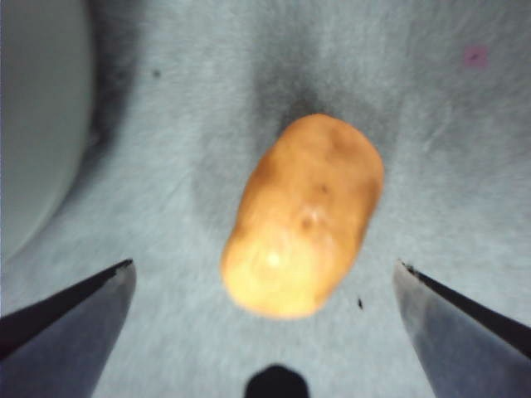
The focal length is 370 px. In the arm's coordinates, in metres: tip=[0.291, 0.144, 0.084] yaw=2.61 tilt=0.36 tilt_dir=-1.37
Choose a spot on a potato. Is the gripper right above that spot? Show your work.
Potato: at (304, 218)
Where the gripper would land: (281, 257)
Gap right in the image ~ 0.009 m
Gap up in the image ~ 0.016 m
Image right, in the arm's axes = (cos(yaw), sin(yaw)) = (cos(2.61), sin(2.61)) = (-0.862, 0.507)
Image up, in the arm's axes = (-sin(yaw), cos(yaw)) = (-0.507, -0.862)
Move = gap right * image right + gap up * image up = 0.009 * (-0.862, 0.507) + 0.016 * (-0.507, -0.862) = (-0.016, -0.009) m
New position = tip + move = (0.291, 0.144) + (-0.016, -0.009) = (0.275, 0.135) m
Length of the move = sqrt((-0.016)**2 + (-0.009)**2) = 0.018 m
Lined up (within 0.02 m)? 0.018 < 0.02, so yes
